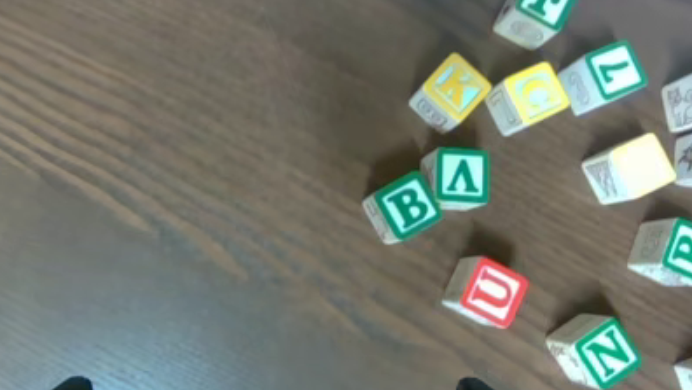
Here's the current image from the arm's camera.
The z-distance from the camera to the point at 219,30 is 0.347 m.
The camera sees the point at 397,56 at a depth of 0.364 m.
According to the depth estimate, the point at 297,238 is 0.337 m from the camera.
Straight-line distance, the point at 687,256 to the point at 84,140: 0.352 m.
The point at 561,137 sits 0.374 m from the camera.
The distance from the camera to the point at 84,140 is 0.323 m.
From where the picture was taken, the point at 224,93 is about 0.342 m away.
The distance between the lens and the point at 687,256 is 0.343 m.
